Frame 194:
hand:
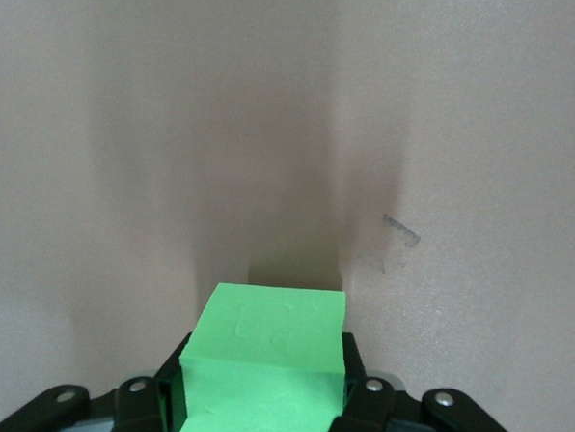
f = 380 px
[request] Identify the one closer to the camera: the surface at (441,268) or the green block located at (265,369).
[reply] Looking at the surface at (441,268) and the green block located at (265,369), the camera sits closer to the green block located at (265,369).
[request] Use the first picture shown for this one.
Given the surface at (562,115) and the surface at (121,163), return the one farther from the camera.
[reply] Of the surface at (562,115) and the surface at (121,163), the more distant from the viewpoint is the surface at (121,163).
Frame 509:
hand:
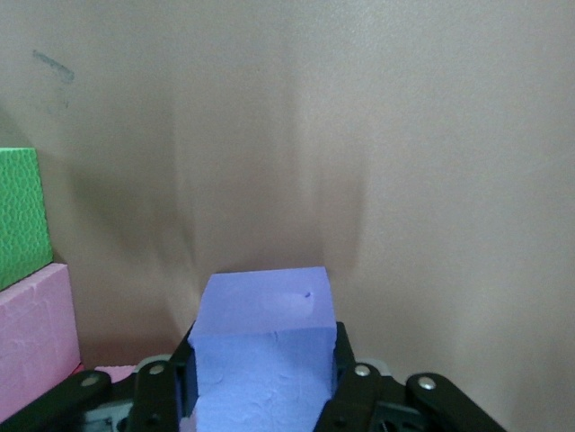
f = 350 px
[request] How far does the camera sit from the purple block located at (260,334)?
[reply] The purple block located at (260,334) lies at roughly 126 mm from the camera.
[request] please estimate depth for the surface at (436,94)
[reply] Measured from the camera, the surface at (436,94) is 158 mm away.
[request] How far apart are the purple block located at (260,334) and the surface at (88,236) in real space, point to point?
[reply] The direct distance between the purple block located at (260,334) and the surface at (88,236) works out to 113 mm.
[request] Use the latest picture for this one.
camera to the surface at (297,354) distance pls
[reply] Looking through the camera, the surface at (297,354) is about 128 mm away.
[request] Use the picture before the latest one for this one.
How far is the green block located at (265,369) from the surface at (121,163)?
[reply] The actual distance between the green block located at (265,369) and the surface at (121,163) is close to 125 mm.
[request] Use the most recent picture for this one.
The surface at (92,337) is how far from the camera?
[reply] The distance from the camera to the surface at (92,337) is 195 mm.
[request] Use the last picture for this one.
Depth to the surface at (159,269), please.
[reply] The surface at (159,269) sits 183 mm from the camera.
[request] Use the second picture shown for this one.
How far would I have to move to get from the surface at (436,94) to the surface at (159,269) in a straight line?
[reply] A straight line from the surface at (436,94) to the surface at (159,269) would be 161 mm long.
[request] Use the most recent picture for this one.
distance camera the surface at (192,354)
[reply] The surface at (192,354) is at a depth of 130 mm.
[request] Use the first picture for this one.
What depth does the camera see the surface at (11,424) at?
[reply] The surface at (11,424) appears at a camera distance of 95 mm.
